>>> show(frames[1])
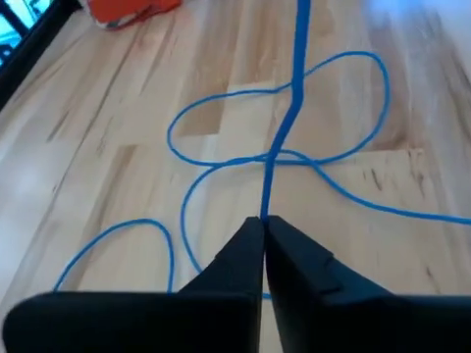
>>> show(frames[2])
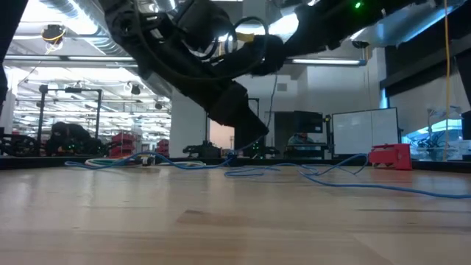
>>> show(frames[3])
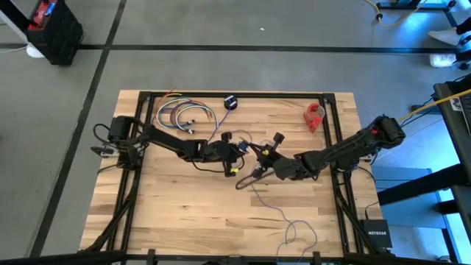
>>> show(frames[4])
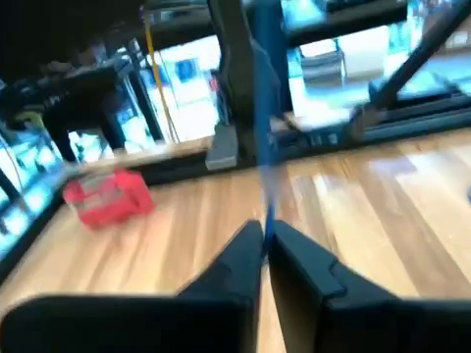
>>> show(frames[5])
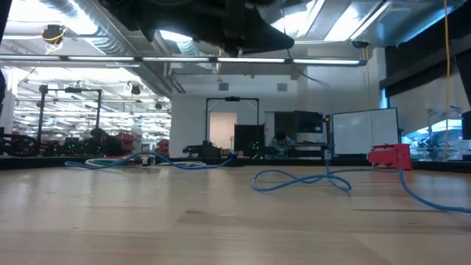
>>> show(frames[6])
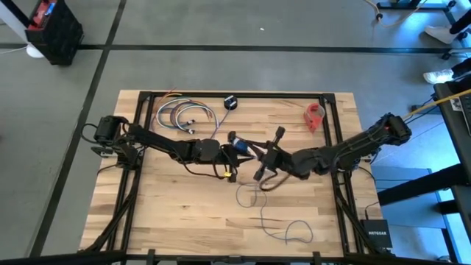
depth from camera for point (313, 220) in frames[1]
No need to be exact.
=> 18cm
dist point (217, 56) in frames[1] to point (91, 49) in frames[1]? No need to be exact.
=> 18cm
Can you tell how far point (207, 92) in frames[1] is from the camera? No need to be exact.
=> 27cm
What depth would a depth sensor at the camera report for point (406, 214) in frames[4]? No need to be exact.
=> 36cm
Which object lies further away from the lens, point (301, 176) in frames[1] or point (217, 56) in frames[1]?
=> Point (217, 56) in frames[1]
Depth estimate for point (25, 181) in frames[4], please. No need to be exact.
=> 280cm
